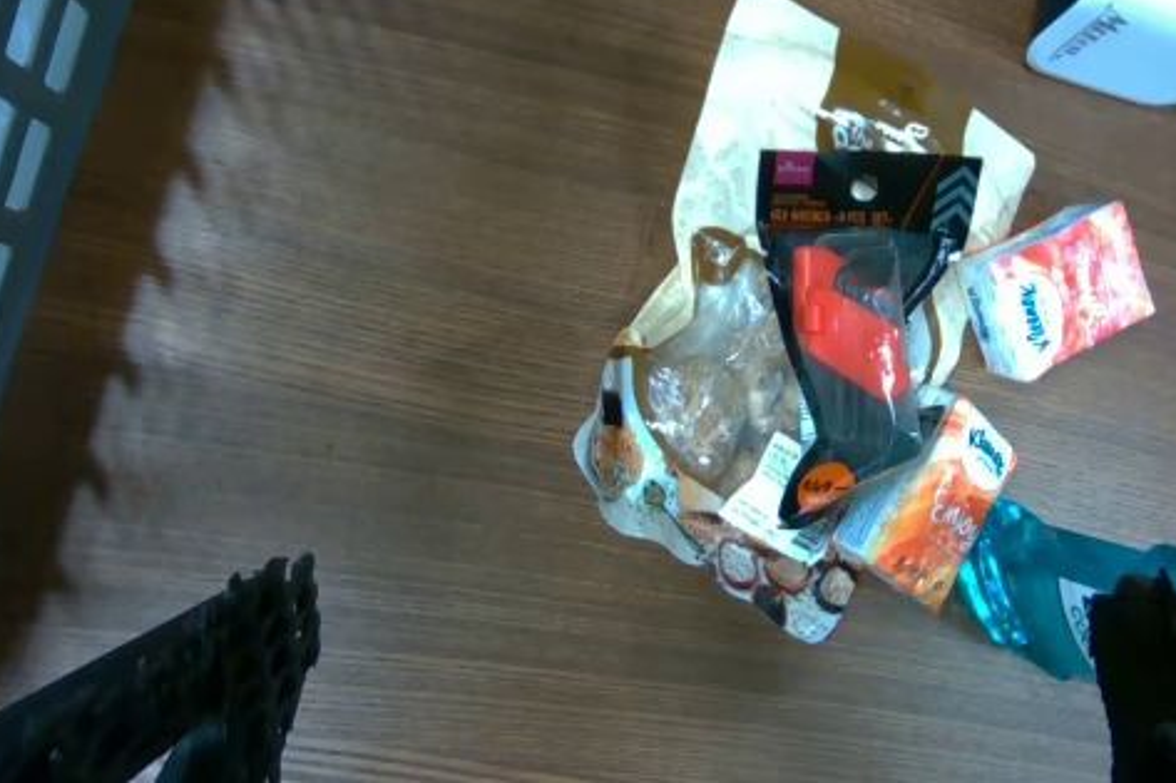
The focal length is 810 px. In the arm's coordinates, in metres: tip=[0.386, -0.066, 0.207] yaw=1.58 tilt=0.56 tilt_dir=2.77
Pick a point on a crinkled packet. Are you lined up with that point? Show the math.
Crinkled packet: pixel (684, 448)
Spot straight below the gripper: (565, 460)
Offset right in the image ~ 0.040 m
Offset up in the image ~ 0.007 m
Image right, in the arm's axes = (cos(yaw), sin(yaw)) = (cos(1.58), sin(1.58)) = (-0.009, 1.000)
Image up, in the arm's axes = (-sin(yaw), cos(yaw)) = (-1.000, -0.009)
Move = offset right * image right + offset up * image up = 0.040 * (-0.009, 1.000) + 0.007 * (-1.000, -0.009) = (-0.007, 0.040) m
New position = tip + move = (0.386, -0.066) + (-0.007, 0.040) = (0.379, -0.026) m
Length of the move = sqrt((-0.007)**2 + 0.040**2) = 0.041 m
Lined up (within 0.02 m)? 0.041 >= 0.02, so no
